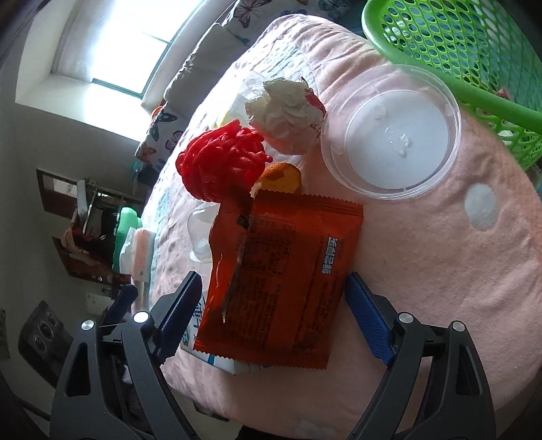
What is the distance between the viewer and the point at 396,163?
107 millimetres

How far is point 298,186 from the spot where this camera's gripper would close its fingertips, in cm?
6.9

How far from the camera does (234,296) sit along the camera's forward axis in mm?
107

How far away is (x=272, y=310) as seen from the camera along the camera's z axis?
0.103 m

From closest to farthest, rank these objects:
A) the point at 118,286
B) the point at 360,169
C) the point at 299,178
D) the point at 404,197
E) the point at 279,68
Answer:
the point at 404,197 < the point at 360,169 < the point at 299,178 < the point at 279,68 < the point at 118,286

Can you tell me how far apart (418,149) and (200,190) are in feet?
0.446

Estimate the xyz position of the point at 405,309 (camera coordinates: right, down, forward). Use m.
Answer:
(0.070, 0.048, 0.085)

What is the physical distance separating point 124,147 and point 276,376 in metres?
1.926

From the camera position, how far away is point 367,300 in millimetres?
83

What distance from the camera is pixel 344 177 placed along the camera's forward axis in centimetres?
13.5

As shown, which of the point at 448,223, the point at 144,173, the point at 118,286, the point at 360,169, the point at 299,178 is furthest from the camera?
the point at 118,286

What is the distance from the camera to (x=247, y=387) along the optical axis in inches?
5.83

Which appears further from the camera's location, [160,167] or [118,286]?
[118,286]

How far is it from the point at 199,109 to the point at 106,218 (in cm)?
176.9

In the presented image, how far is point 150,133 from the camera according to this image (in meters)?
1.140

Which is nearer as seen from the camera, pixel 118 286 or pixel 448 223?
pixel 448 223

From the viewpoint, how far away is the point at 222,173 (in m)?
0.115

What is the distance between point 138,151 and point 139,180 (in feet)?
1.310

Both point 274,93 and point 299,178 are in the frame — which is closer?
point 274,93

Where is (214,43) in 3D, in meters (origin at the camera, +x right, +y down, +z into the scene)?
(-0.304, -0.913, 0.768)

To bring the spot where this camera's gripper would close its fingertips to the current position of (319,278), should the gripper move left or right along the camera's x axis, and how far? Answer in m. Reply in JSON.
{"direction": "right", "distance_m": 0.023}

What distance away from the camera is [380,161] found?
0.380 ft

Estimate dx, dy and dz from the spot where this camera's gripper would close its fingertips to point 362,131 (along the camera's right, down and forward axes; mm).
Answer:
(63, -98, 0)

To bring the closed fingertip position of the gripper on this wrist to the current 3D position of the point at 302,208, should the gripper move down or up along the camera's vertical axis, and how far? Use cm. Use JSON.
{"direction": "up", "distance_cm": 4.2}

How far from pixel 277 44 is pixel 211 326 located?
0.424 meters

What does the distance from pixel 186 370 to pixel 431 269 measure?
0.337m

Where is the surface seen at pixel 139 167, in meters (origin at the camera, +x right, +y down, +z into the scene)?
(-1.136, -0.431, 1.482)
